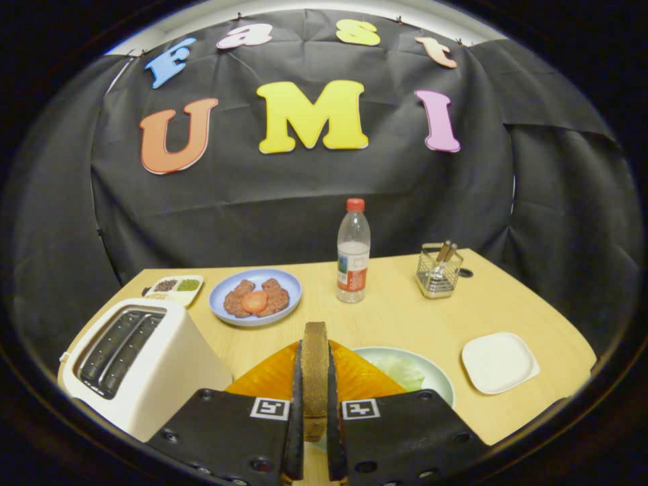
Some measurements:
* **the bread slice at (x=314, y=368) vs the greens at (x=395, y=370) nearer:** The bread slice
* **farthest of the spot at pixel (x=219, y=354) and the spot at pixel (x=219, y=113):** The spot at pixel (x=219, y=113)
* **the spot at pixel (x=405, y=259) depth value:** 25.9 inches
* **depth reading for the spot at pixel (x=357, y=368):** 3.9 inches
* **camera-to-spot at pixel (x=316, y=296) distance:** 18.5 inches
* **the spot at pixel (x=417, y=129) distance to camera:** 24.7 inches
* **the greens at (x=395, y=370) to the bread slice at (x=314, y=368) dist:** 8.1 inches
